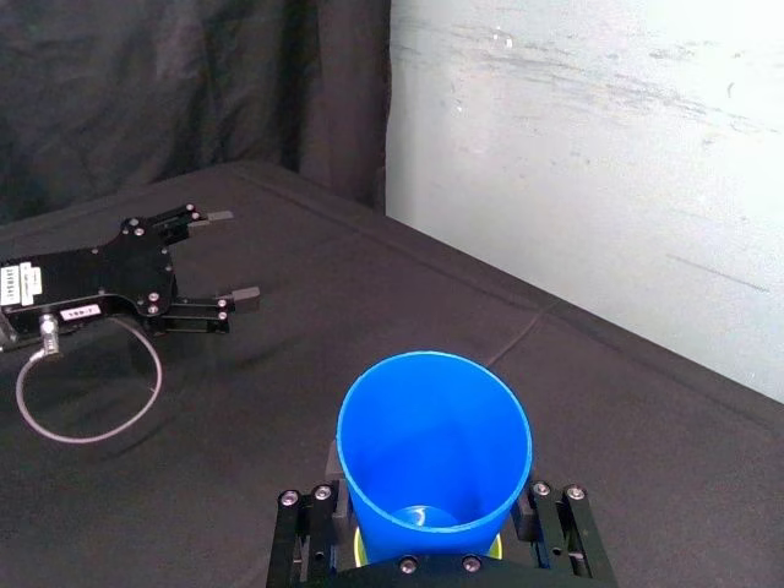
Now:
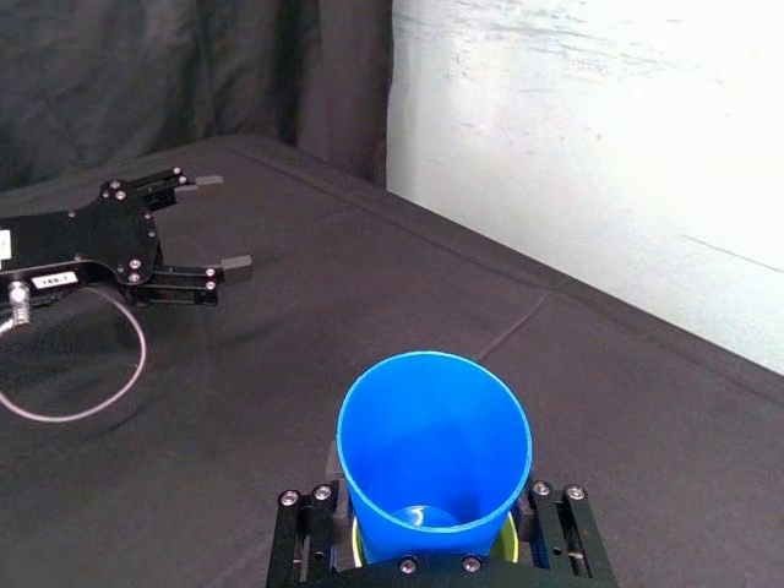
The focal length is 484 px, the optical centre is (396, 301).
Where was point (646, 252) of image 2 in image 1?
[636, 272]
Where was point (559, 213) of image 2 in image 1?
[552, 234]
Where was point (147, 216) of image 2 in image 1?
[164, 251]
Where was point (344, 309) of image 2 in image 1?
[346, 332]
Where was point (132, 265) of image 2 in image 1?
[151, 297]
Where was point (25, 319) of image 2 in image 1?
[54, 349]
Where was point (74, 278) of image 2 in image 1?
[97, 310]
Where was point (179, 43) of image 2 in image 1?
[187, 78]
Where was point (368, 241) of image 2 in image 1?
[368, 266]
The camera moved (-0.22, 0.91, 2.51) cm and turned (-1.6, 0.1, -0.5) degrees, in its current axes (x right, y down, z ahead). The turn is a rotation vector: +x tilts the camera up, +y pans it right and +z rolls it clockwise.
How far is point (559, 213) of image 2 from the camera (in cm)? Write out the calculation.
Same point in image 1: (552, 234)
Lens distortion: small
Corrected for the turn = (552, 234) rotated by (1.6, -0.1, 0.5) degrees = (552, 222)
Shift in y = 222 − 213 = 9 px, too small to triangulate
Depth by eye ≈ 76.2 cm
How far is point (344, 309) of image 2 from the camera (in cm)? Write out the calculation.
Same point in image 1: (346, 332)
Lens distortion: small
Corrected for the turn = (346, 332) rotated by (1.6, -0.1, 0.5) degrees = (345, 318)
Shift in y = 318 − 309 = 9 px, too small to triangulate
Depth by eye ≈ 43.7 cm
